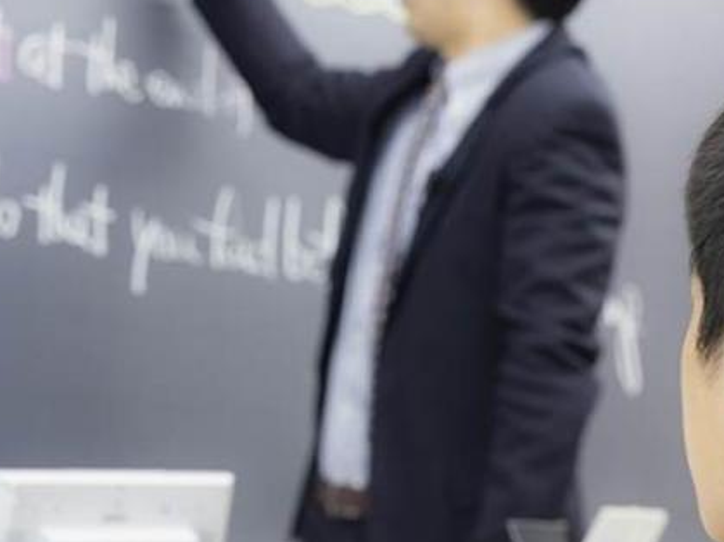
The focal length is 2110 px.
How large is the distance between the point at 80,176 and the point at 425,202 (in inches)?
15.6

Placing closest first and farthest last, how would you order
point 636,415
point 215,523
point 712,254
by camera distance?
point 712,254, point 215,523, point 636,415

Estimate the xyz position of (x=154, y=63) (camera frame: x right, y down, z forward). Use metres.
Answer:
(-0.25, -0.25, 2.52)

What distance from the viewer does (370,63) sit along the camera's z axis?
9.14 ft

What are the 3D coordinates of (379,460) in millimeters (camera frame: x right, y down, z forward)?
(19, 210, 2348)

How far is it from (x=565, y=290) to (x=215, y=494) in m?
0.48

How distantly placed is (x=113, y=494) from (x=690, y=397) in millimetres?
1018

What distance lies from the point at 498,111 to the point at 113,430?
565 millimetres

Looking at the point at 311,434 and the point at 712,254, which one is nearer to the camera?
the point at 712,254

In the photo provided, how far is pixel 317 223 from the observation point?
8.79 ft

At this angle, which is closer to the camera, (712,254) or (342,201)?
(712,254)

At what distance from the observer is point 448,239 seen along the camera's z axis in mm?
2361

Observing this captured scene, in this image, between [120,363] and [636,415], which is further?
[636,415]

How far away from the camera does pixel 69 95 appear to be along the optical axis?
7.96ft

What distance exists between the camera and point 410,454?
91.8 inches

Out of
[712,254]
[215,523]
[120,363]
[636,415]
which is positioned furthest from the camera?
[636,415]

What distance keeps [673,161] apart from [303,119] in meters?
0.80

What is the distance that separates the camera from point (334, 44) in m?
2.76

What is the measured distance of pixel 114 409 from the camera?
2.42 meters

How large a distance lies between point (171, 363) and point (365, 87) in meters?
0.42

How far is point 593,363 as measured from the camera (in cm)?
230

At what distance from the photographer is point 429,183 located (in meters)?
2.39

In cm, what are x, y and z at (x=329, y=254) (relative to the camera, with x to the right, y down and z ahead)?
(-4, -2, 268)
